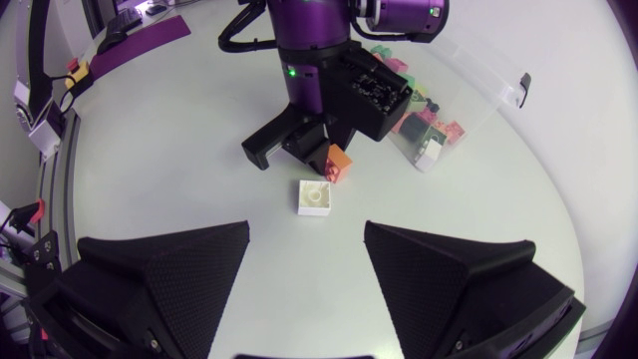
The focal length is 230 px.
The container seen at (478, 100) and the spot at pixel (416, 245) are 18.0 centimeters apart.
distance from the spot at pixel (385, 237) to the white brick seen at (314, 195) is roughly 15.3 centimeters
When the white brick seen at (314, 195) and the spot at pixel (368, 128) are compared by camera distance, the farther is the white brick seen at (314, 195).
Between the container seen at (478, 100) and the spot at pixel (307, 199), the one more in the foreground is the container seen at (478, 100).
Between the spot at pixel (416, 245) and the spot at pixel (385, 237), the one that lies farther from the camera is the spot at pixel (385, 237).
